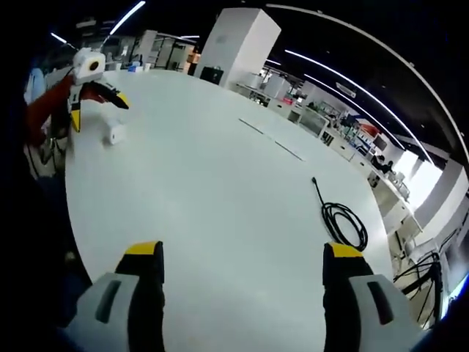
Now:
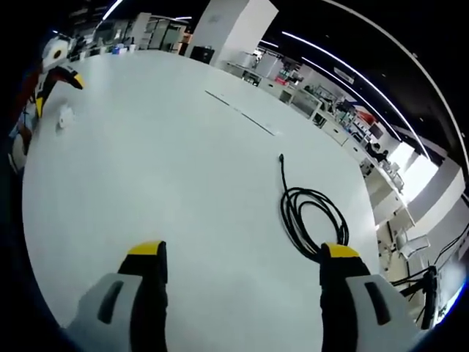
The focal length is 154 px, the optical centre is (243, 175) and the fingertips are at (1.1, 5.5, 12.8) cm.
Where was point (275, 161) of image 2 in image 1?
[309, 183]
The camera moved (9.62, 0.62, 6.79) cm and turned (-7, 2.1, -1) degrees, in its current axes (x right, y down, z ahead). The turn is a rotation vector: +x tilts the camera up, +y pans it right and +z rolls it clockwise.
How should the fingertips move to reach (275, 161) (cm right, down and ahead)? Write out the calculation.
In image 1: (309, 183)
Lens distortion: too large to triangulate
Depth ≈ 32.2 cm
Right of the camera = (x - centre x) × depth / focal length = (275 - 243) × 32.2 / 154 = 6.7 cm
Down from the camera = (y - centre y) × depth / focal length = (161 - 175) × 32.2 / 154 = -2.9 cm
From the fingertips = (right, down, depth) - fingertips = (6.7, -2.9, 32.2) - (1.1, 5.5, 12.8) = (5.6, -8.4, 19.4) cm
Between the fingers? no
